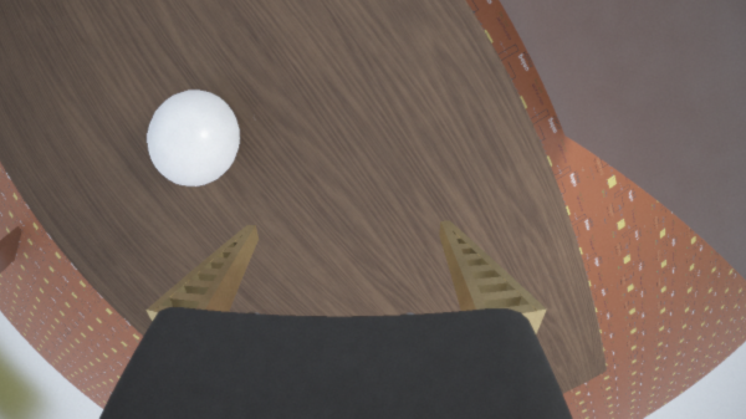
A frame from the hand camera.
1. What planar nudge makes the fingers point straight at the ball?
left: 0.096 m; up: 0.020 m
2. The surface at x=404, y=264 relative to the end effector axis, up/down, as seen from the wrist camera?
down: 0.113 m
3. Aligning with the surface at x=245, y=85. Lateral correction? Vertical correction?
left: 0.081 m; up: 0.043 m
4. From the wrist camera, does the surface at x=180, y=27 show up left or right of the gripper?
left
